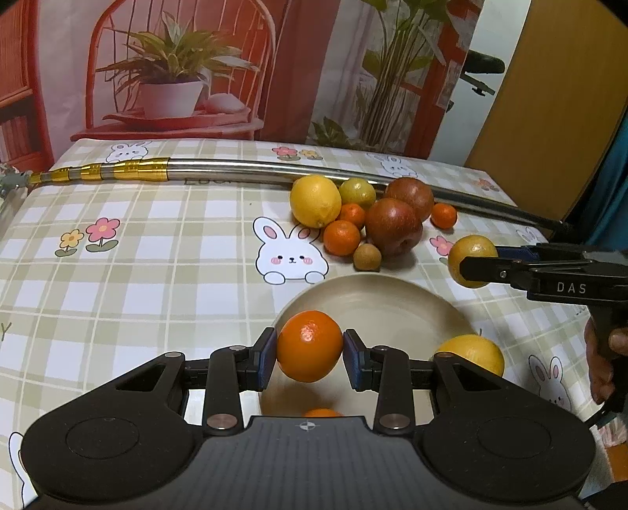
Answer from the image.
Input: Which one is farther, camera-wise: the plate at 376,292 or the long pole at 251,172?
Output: the long pole
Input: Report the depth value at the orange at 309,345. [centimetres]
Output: approx. 13.2 cm
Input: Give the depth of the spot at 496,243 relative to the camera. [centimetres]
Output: approx. 40.7 cm
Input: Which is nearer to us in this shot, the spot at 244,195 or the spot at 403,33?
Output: the spot at 244,195
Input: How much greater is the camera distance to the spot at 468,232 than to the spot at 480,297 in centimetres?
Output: approx. 9.2 cm
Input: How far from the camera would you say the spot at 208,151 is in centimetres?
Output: approx. 42.3 cm
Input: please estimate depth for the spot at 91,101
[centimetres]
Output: approx. 44.6 cm
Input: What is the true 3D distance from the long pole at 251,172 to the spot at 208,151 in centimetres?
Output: approx. 12.1 cm
